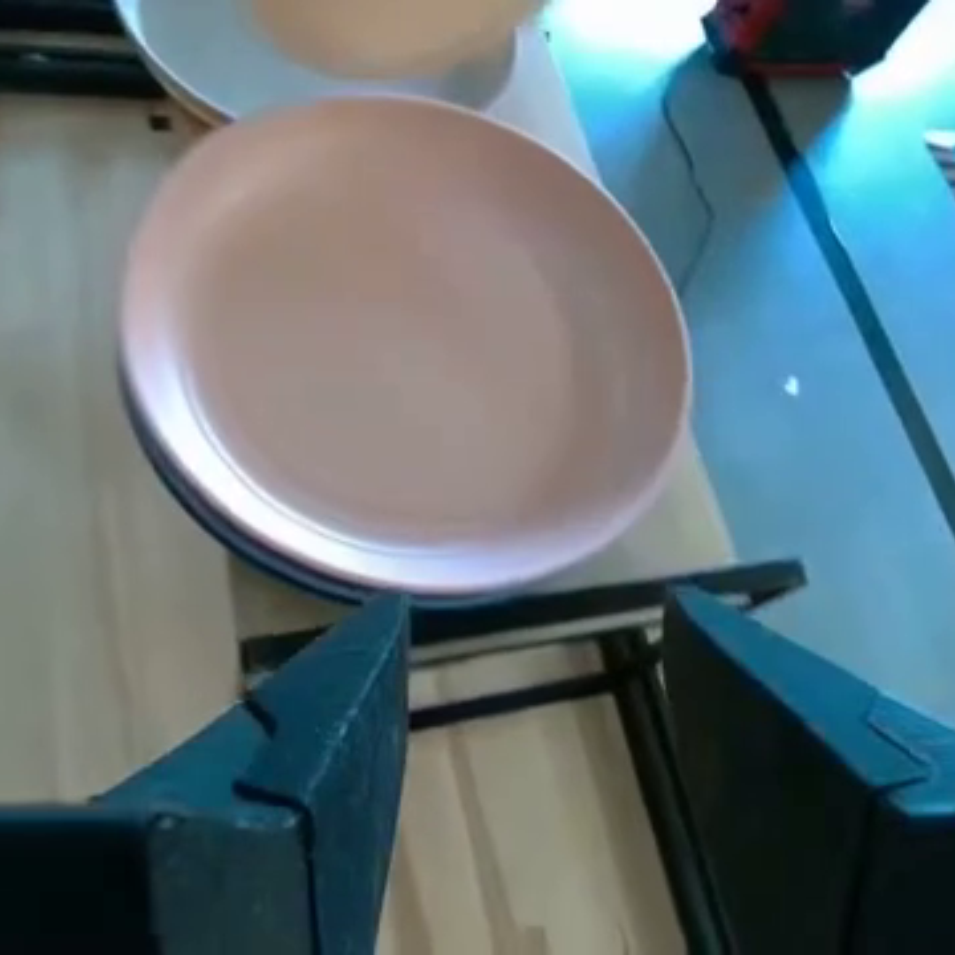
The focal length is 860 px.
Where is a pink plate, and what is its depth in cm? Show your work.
Pixel: (404, 330)
Opposite edges: (120, 347), (685, 347)
Apparent span = 685 - 120 = 565 px
Actual span ≈ 19.7 cm
Depth = focal length · actual span / apparent span = 860 · 19.7 / 565 = 30.0 cm
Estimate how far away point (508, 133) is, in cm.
33.9
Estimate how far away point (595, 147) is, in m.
1.998
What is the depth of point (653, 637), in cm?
45.6
